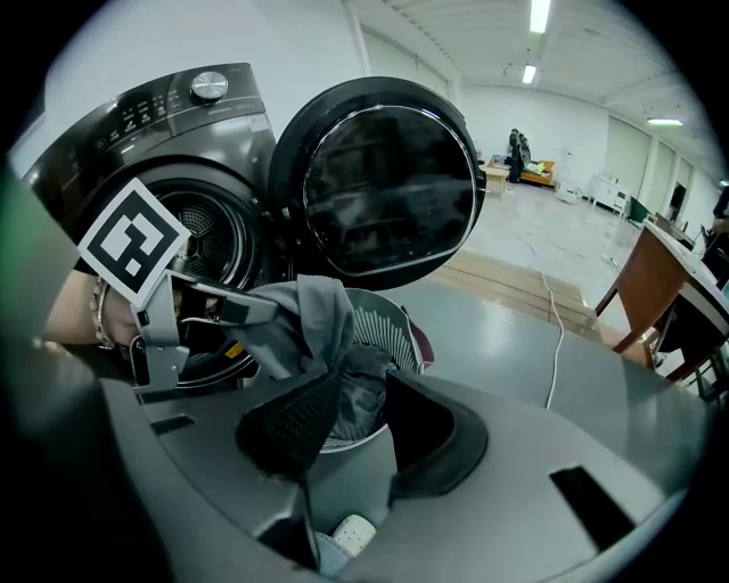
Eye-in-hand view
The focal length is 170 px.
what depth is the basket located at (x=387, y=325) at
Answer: 41.2 centimeters
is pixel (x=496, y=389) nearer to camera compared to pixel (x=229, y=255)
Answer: Yep
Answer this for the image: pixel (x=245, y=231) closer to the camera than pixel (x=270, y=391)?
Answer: Nope
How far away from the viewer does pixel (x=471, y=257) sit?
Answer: 108.9 centimeters
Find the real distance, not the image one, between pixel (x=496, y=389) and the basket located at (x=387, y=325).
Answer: 39.0 centimeters
